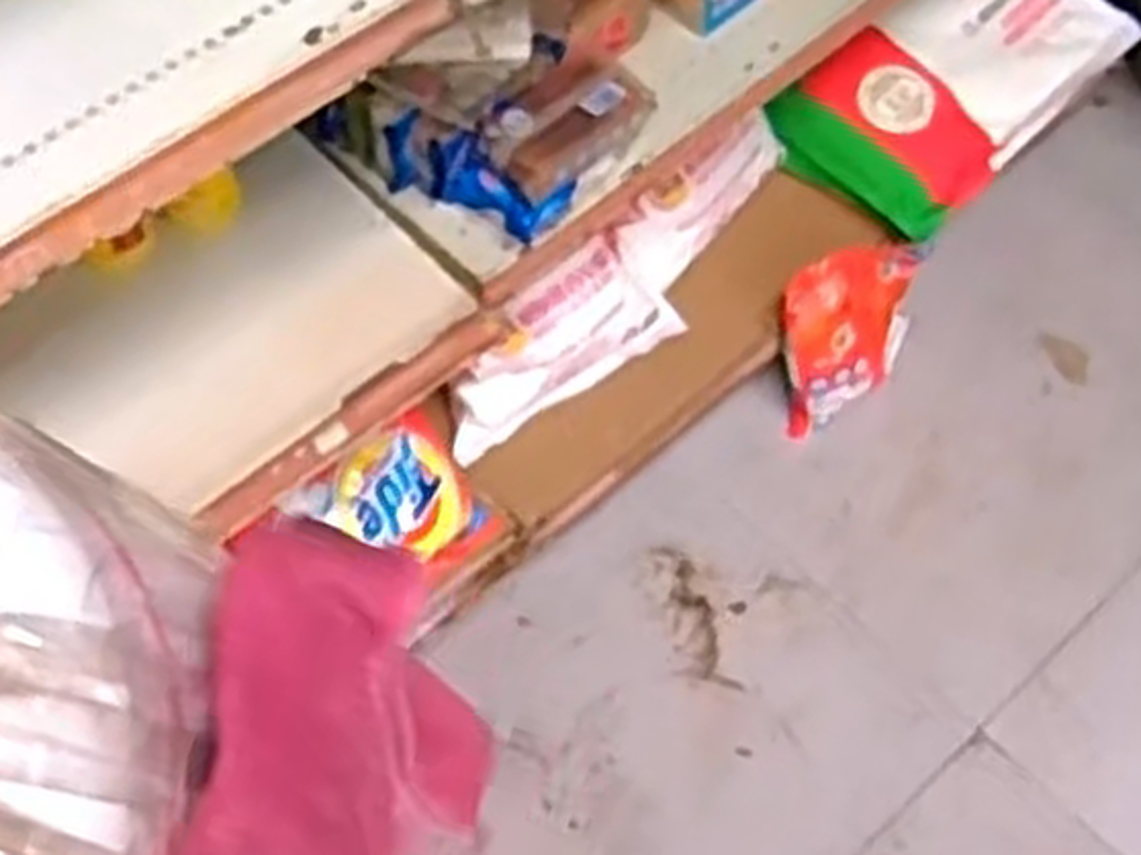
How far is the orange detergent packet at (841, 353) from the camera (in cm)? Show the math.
Opposite edges: (851, 245), (809, 435)
True size ≈ 19.5 cm
Size in pixels = √((851 − 809)² + (435 − 245)²) = 195 px
Focal length ≈ 1580 px
Depth = focal length × true size / size in pixels = 1580 × 19.5 / 195 = 158.0 cm
